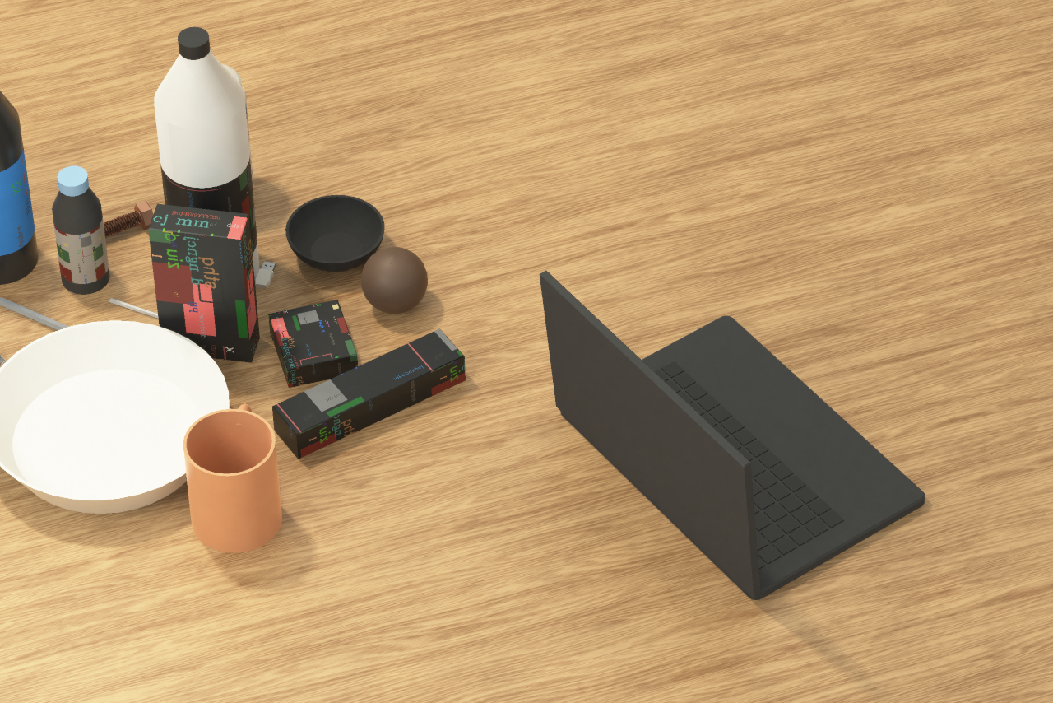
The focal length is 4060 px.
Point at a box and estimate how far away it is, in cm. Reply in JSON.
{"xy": [313, 342], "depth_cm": 399.3}
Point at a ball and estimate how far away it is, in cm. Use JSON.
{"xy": [394, 280], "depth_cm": 401.1}
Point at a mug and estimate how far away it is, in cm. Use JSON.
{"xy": [233, 480], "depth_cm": 376.5}
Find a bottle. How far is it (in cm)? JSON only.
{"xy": [80, 234], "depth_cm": 402.6}
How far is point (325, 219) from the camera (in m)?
4.137
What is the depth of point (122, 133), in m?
4.253
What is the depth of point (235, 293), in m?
3.946
